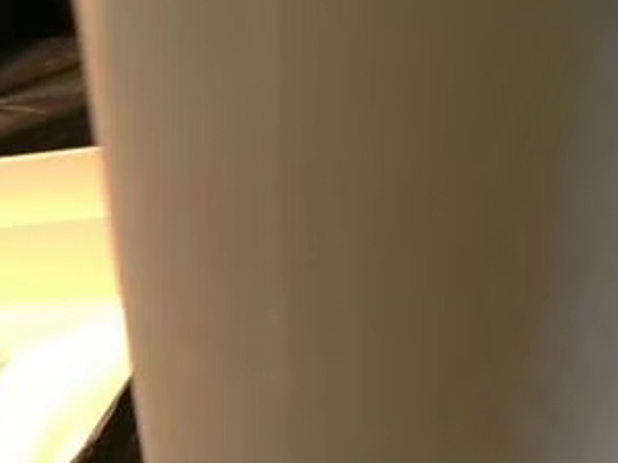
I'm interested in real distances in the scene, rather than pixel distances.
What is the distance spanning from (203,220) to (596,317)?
0.086 feet

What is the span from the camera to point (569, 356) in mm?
51

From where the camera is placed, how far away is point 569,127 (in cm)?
4.7

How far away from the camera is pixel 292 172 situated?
0.053m

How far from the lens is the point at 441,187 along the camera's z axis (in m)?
0.050

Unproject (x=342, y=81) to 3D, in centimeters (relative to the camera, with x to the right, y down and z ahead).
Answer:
(0.2, -0.9, 5.1)

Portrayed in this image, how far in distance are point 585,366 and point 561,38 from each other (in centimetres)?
2.0

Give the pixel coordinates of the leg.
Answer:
(511, 284)

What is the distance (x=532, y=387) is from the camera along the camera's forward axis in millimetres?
52

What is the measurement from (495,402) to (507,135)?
17 millimetres

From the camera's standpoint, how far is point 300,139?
2.06 inches

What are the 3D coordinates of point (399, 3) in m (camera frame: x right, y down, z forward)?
(0.005, -0.013, 0.048)

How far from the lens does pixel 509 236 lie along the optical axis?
0.049 m

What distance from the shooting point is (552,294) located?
0.050 metres
